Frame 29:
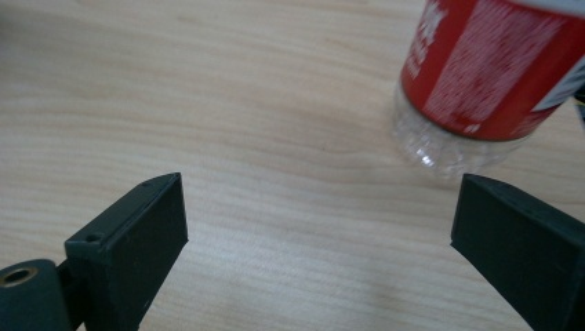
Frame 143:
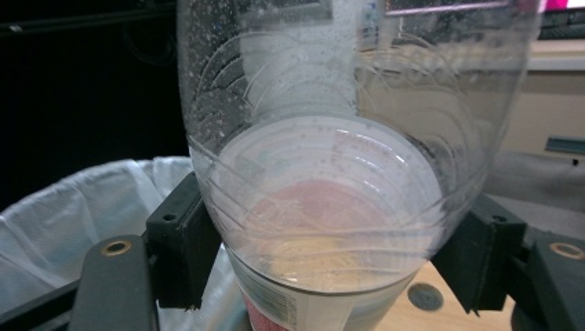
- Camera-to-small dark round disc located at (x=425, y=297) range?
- Around 45.0 cm.
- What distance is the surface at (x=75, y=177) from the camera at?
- Close to 32.4 cm.
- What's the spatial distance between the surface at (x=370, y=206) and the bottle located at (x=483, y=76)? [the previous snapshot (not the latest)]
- ~7.6 cm
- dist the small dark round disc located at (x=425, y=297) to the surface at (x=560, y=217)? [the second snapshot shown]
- About 136.4 cm apart.
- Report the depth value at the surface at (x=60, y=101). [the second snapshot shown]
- Around 110.8 cm.
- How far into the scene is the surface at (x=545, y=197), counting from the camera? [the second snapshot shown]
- The camera is 147.9 cm from the surface at (x=545, y=197).
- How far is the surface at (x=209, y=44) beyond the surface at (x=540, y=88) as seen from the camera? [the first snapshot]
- My estimate is 11.8 cm.
